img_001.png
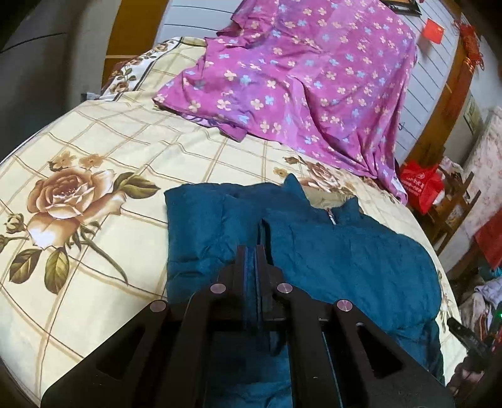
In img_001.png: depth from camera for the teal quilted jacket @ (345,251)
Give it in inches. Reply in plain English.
The range from the camera to the teal quilted jacket @ (345,251) is 7 inches.
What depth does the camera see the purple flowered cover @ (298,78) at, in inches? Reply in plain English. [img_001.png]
The range from the camera to the purple flowered cover @ (298,78) is 27 inches.
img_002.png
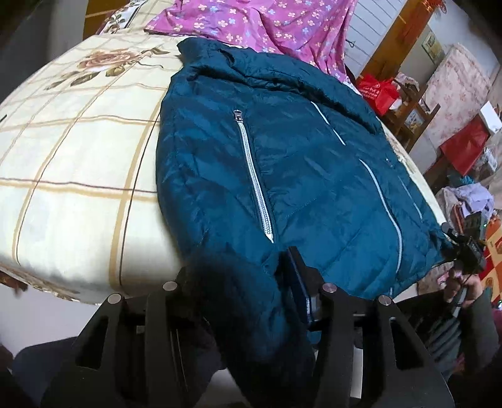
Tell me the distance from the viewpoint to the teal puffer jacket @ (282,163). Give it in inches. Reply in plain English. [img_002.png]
The teal puffer jacket @ (282,163) appears at a camera distance of 7 inches.
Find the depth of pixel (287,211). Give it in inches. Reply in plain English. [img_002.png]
The distance from the camera to pixel (287,211) is 6 inches.
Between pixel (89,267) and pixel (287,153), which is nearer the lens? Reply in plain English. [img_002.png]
Out of pixel (287,153) and pixel (89,267), closest to the camera is pixel (89,267).
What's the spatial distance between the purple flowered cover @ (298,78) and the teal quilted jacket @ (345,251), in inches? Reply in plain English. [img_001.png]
Measured in 3D, the distance from the purple flowered cover @ (298,78) to the teal quilted jacket @ (345,251) is 31 inches.
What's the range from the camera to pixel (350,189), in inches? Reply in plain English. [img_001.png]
The photo places pixel (350,189) at a depth of 22 inches.
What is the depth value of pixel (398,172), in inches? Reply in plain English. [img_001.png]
Pixel (398,172) sits 40 inches from the camera.
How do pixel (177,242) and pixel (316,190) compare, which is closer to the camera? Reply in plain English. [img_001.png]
When pixel (177,242) and pixel (316,190) are compared by distance to the camera, the closer is pixel (177,242).
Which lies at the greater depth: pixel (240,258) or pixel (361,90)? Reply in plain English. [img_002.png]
Of the pair pixel (240,258) and pixel (361,90), the one farther out is pixel (361,90).
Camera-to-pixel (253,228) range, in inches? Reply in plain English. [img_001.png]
Pixel (253,228) has a depth from the camera of 8 inches.
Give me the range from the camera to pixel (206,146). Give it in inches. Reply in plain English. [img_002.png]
From the lens, pixel (206,146) is about 6 inches away.
